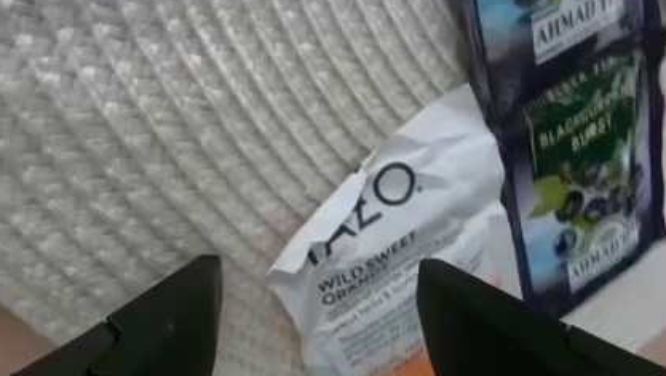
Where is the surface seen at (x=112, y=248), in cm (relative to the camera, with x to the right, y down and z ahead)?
(-4.2, 1.1, 9.3)

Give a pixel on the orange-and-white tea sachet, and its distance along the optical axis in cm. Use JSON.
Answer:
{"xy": [382, 301], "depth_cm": 13.5}

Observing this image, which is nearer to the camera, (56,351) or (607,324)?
(56,351)

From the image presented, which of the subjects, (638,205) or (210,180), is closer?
(210,180)

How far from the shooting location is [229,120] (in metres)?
0.098

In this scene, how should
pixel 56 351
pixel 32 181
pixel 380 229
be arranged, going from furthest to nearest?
pixel 380 229 > pixel 32 181 > pixel 56 351

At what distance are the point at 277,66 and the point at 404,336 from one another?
83 mm

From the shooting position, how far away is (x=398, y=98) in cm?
11.8

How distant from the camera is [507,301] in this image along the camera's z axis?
88 mm

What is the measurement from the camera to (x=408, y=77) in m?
0.117

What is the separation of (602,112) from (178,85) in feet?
0.398

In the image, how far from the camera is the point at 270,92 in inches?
3.96

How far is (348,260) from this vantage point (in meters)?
0.125

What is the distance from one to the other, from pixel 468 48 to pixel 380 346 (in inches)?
3.09

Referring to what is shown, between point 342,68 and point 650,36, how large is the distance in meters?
0.101

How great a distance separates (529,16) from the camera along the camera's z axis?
0.128 meters

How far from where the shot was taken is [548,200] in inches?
6.04

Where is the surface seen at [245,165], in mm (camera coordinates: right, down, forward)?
(-18, -4, 103)
